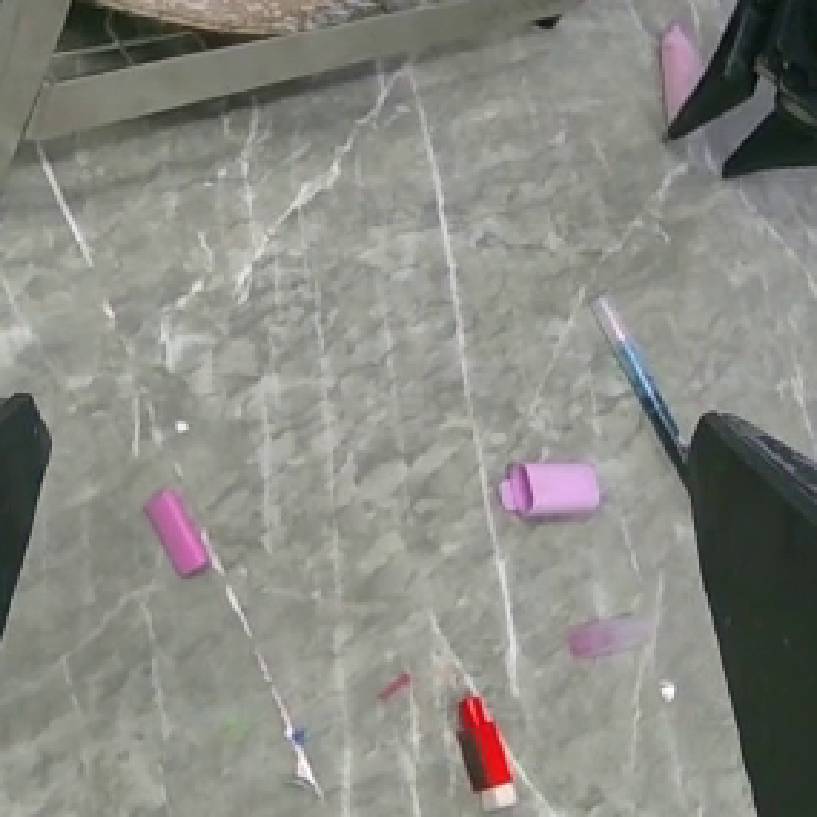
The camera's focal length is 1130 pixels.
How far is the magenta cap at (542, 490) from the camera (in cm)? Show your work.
Physical span ≈ 4.4 cm
Opposite edges: (500, 490), (597, 490)
Span in the image = 597 − 500 = 97 px
Distance = focal length × physical span / span in the image = 1130 × 4.4 / 97 = 51.3 cm
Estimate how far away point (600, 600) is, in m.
0.502
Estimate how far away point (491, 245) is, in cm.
57.8
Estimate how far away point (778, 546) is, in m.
0.113
